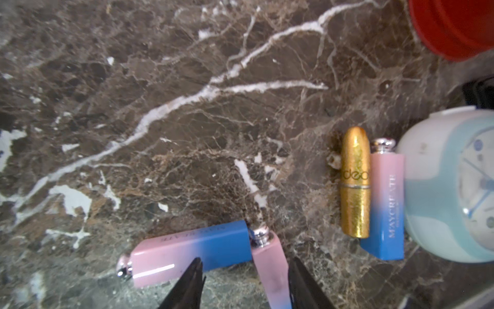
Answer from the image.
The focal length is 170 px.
- If the clock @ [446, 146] stays put, must the gripper move to the right to align with it? Return a boolean.
- true
- Direction to move the gold glitter lipstick so it's aligned with the gripper (right/left, image frame)?
- left
- How must the gold glitter lipstick @ [355, 151] translate in the camera frame (left/right, up/down, forward/back) to arrive where the pink-to-blue square lipstick tube @ [383, 243] is?
- right: 0.018 meters, down: 0.060 meters, back: 0.002 meters
- To drag the clock across to the pink-to-blue square lipstick tube, does it go up or down in the image?
- down
